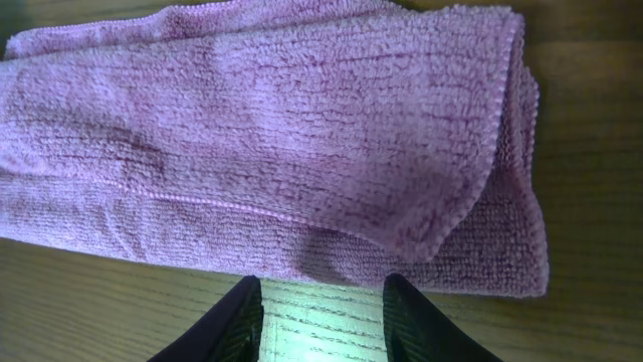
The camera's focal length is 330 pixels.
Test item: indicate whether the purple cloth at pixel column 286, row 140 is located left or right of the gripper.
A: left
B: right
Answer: A
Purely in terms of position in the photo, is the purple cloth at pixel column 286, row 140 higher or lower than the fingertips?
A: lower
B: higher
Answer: B
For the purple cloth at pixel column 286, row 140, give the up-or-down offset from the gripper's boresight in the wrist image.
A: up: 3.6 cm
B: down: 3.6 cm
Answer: A
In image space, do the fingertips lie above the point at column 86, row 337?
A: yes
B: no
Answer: A
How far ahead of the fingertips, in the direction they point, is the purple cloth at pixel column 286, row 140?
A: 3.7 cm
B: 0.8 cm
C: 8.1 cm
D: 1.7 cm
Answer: A
